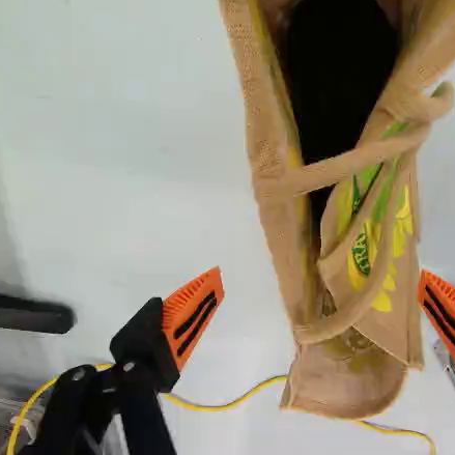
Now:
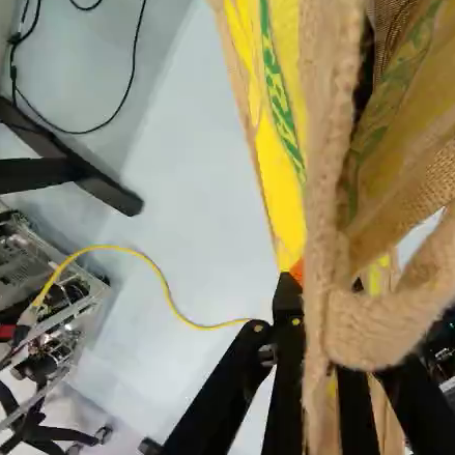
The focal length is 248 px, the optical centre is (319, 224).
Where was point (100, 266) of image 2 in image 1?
hidden
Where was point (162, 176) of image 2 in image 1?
[72, 269]
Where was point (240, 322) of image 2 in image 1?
[264, 385]
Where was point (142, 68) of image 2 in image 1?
out of view
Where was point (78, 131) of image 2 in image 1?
out of view
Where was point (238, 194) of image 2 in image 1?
[180, 250]
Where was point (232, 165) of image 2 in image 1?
[150, 217]
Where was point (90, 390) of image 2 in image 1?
out of view
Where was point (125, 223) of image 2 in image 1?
[69, 339]
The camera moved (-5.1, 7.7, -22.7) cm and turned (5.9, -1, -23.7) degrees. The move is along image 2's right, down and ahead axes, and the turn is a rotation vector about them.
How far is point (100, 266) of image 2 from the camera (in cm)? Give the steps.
Match in image 1: hidden, so can't triangulate
Depth ≈ 90.0 cm
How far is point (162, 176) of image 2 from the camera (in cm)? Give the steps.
Match in image 1: (72, 269)
Lens distortion: too large to triangulate
Depth ≈ 77.2 cm
